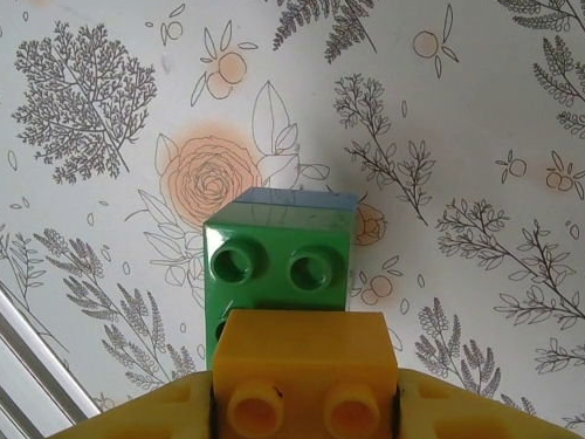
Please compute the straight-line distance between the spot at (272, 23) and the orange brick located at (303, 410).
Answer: My estimate is 12.8 centimetres.
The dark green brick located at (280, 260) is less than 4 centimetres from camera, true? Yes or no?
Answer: no
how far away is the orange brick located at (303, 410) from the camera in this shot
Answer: Estimated at 7.7 centimetres.
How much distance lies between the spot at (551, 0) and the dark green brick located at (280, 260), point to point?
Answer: That's roughly 12.2 centimetres.
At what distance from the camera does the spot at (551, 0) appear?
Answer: The camera is 14.1 centimetres from the spot at (551, 0).
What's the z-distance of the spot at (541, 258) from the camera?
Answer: 16.2 centimetres.
